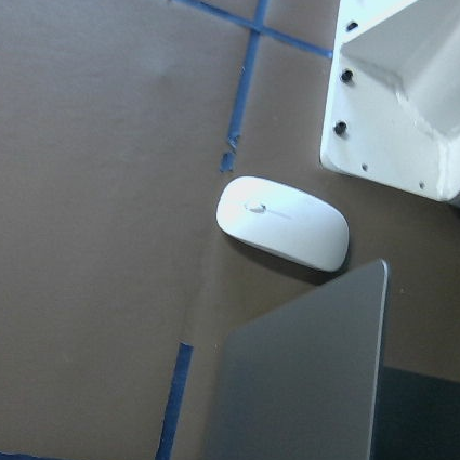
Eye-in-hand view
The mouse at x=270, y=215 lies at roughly 0.391 m from the camera.
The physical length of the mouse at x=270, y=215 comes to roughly 0.111 m.
